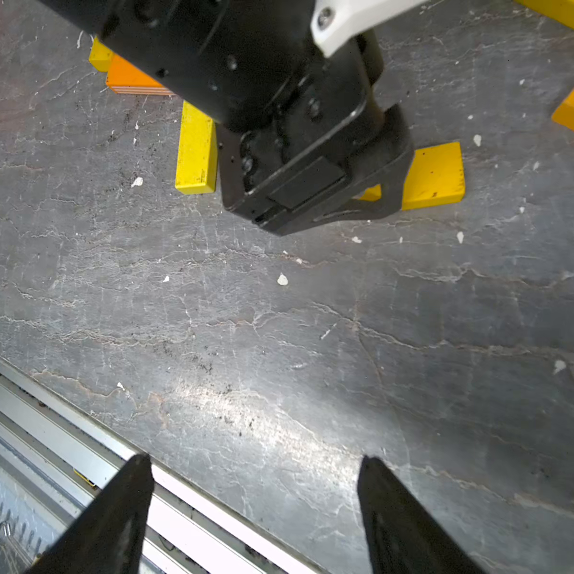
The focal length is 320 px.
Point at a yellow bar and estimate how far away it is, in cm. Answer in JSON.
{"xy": [434, 186], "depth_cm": 18.8}
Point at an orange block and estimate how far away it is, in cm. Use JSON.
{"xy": [127, 80], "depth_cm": 28.8}
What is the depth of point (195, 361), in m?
0.245
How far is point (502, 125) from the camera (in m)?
0.192
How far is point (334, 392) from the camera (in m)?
0.207
